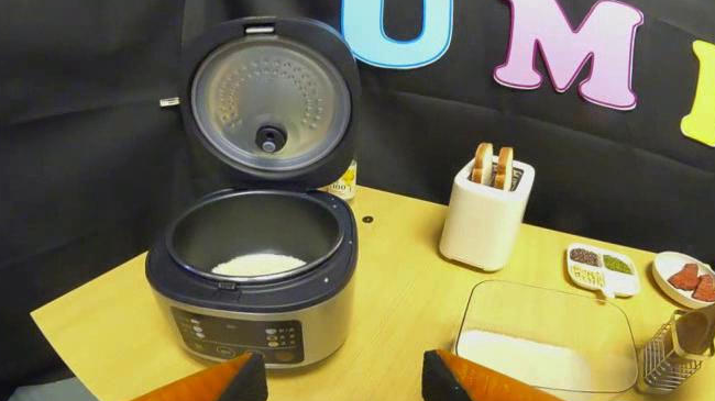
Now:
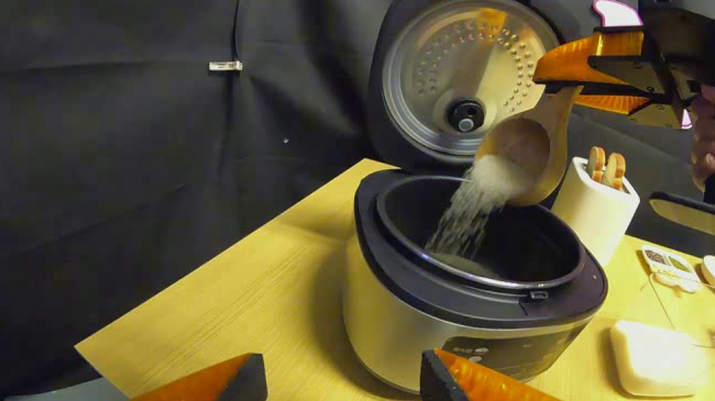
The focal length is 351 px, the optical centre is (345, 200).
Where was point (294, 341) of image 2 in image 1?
[156, 315]
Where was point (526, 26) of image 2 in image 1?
[297, 55]
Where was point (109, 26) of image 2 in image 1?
[69, 83]
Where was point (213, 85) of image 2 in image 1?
[166, 118]
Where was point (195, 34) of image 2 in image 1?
[145, 77]
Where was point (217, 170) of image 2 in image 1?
[182, 189]
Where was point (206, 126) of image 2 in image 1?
[165, 153]
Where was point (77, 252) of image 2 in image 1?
[66, 259]
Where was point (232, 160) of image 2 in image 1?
[193, 179]
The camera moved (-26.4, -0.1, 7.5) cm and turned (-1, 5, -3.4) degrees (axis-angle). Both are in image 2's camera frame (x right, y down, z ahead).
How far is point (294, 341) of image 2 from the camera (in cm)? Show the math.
In image 1: (156, 315)
Lens distortion: too large to triangulate
Depth by eye ≈ 32.8 cm
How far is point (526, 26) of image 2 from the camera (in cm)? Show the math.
In image 1: (297, 55)
Lens distortion: too large to triangulate
Depth by eye ≈ 27.8 cm
